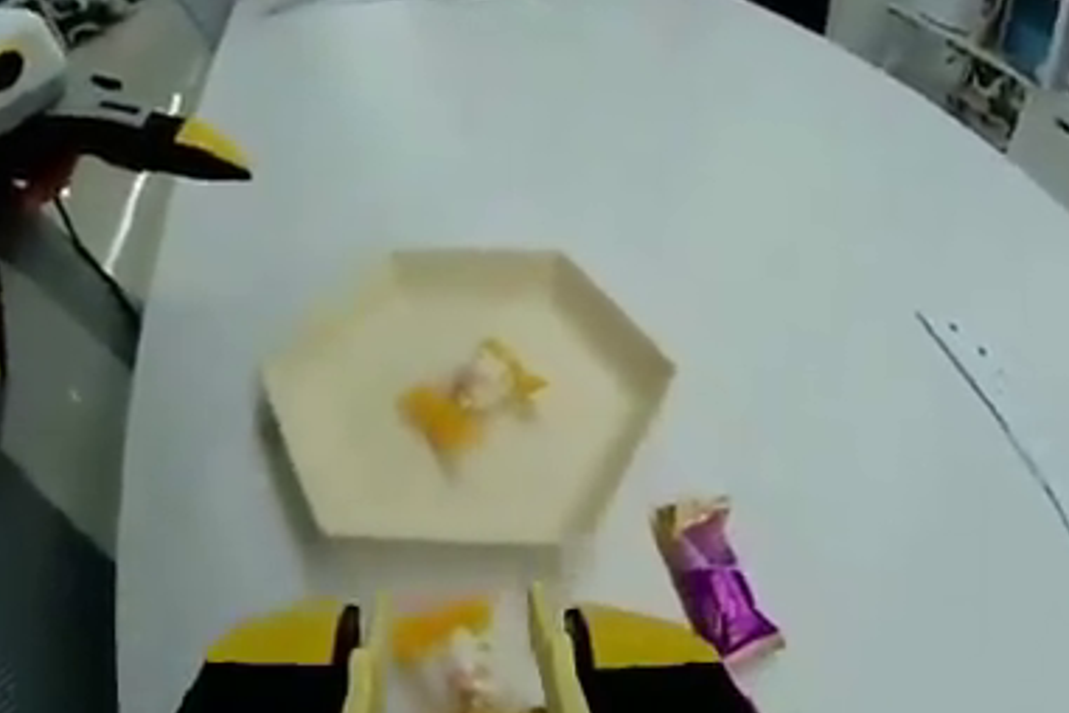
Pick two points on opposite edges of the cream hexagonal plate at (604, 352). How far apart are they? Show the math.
Real span ~ 20.9 cm
Edge pixels: (264, 365), (645, 432)
Span in pixels = sqrt((645 - 264)**2 + (432 - 365)**2) = 387 px
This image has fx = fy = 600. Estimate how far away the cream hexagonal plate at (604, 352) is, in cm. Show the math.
Depth = focal length * real span / span in pixels = 600 * 20.9 / 387 = 32.4 cm
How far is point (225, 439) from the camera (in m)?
0.32
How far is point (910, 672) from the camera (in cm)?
20.0
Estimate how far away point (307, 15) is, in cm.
97.2
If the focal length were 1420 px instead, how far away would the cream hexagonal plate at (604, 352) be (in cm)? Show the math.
Depth = focal length * real span / span in pixels = 1420 * 20.9 / 387 = 76.7 cm
